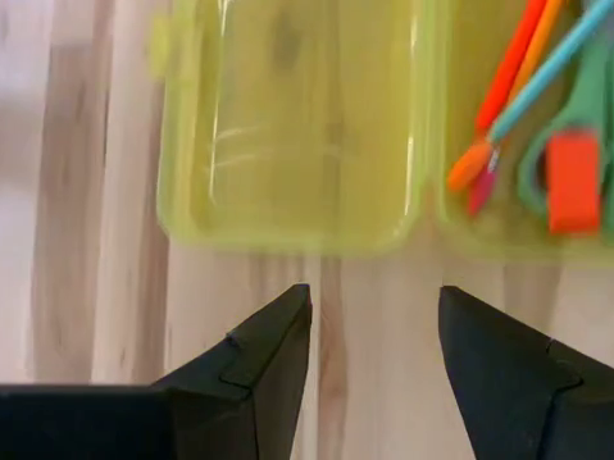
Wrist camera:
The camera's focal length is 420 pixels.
In the gripper's forward direction, the gap from the tips to the open case at pixel (303, 128) measures 5.3 inches.
The lateral move that lines the hand up with the green-handled scissors at pixel (609, 141) is 4.5 inches to the right.
As far as I can tell, the green-handled scissors at pixel (609, 141) are 7.6 inches from the camera.
